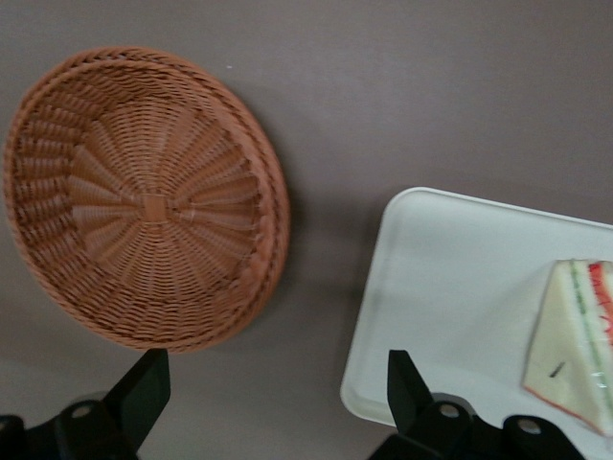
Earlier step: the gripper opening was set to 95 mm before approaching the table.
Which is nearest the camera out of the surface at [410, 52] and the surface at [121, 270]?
The surface at [410, 52].
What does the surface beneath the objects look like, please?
It is a plain, smooth-looking grey surface.
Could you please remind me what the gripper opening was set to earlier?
95 mm
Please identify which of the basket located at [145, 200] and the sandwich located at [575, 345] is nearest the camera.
The sandwich.
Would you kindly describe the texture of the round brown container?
It has a woven, wicker-like texture with strands radiating out from the centre.
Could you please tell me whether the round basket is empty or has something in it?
The round basket is empty.
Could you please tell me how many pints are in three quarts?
There are six pints in three quarts.
